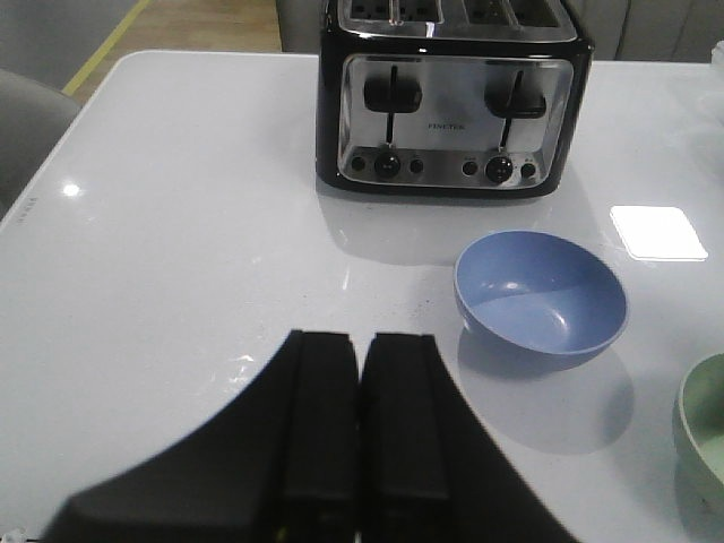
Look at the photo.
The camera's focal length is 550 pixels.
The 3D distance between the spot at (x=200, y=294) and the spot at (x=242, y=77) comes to 43 cm.
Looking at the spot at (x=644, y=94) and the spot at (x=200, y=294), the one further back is the spot at (x=644, y=94).
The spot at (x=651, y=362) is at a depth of 46 cm.
